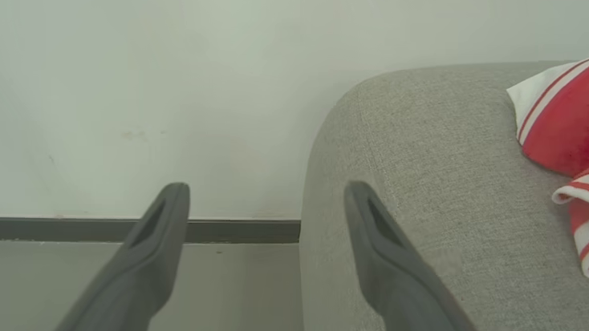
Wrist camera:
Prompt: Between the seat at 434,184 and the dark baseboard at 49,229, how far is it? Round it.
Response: 63 cm

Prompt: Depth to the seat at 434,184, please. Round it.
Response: 24 cm

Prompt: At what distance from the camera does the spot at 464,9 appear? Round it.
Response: 42 cm

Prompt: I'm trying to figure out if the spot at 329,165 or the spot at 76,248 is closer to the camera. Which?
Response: The spot at 329,165

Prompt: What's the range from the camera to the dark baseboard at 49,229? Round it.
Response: 62 cm

